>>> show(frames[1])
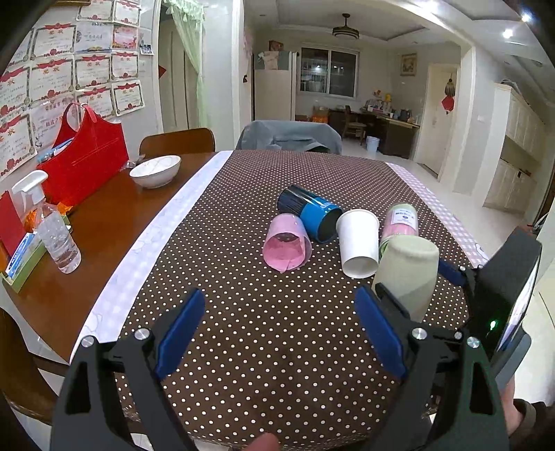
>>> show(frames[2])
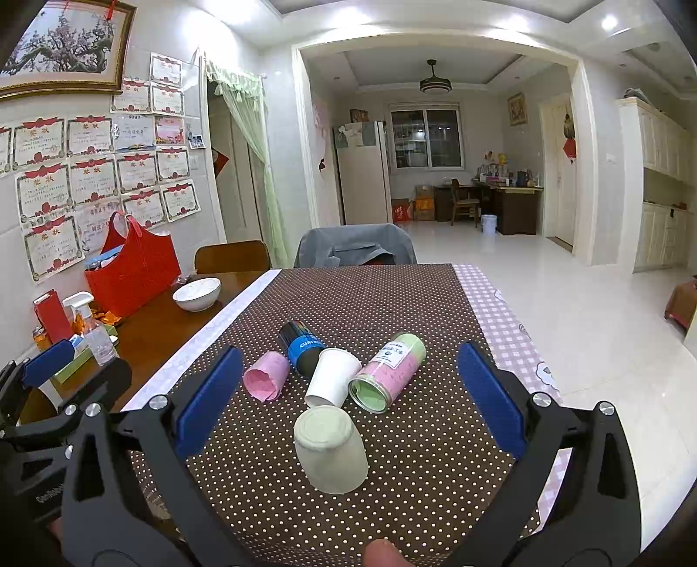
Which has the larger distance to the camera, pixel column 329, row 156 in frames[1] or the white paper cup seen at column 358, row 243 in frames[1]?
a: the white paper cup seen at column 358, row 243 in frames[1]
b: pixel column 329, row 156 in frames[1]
b
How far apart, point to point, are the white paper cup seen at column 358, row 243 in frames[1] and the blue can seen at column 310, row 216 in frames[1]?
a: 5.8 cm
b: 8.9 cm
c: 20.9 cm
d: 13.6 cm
b
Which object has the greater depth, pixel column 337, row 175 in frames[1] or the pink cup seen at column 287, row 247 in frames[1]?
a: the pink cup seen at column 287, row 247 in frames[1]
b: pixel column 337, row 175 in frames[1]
b
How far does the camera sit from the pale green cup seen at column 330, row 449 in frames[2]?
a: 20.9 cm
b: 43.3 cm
a
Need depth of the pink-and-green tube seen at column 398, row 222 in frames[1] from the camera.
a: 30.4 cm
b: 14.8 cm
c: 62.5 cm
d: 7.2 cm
a
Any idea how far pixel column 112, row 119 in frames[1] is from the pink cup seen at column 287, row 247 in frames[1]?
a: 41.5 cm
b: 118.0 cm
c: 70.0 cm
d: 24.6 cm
b
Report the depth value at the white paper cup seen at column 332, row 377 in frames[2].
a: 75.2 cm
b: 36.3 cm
b
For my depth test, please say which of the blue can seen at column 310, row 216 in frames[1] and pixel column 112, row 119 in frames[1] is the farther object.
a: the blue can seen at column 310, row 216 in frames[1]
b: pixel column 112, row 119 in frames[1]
b
